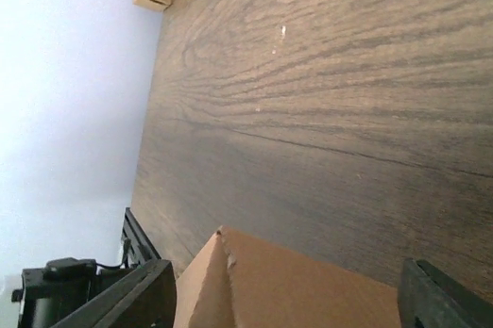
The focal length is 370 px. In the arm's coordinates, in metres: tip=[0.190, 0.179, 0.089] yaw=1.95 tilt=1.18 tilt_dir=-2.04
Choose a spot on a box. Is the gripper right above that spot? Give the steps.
Box: pixel (302, 294)
Spot straight below the gripper: (468, 279)
Gap right in the image ≈ -0.009 m
Gap up in the image ≈ -0.003 m
Image right, in the arm's axes = (cos(yaw), sin(yaw)) = (cos(1.95), sin(1.95)) = (-0.370, 0.929)
Image up, in the arm's axes = (-sin(yaw), cos(yaw)) = (-0.929, -0.370)
Move = gap right × image right + gap up × image up = -0.009 × (-0.370, 0.929) + (-0.003) × (-0.929, -0.370) = (0.006, -0.007) m
New position = tip + move = (0.190, 0.179) + (0.006, -0.007) = (0.196, 0.172) m
Distance to move = √(0.006² + (-0.007)²) = 0.009 m
Lined up (within 0.02 m)? 0.009 < 0.02, so yes
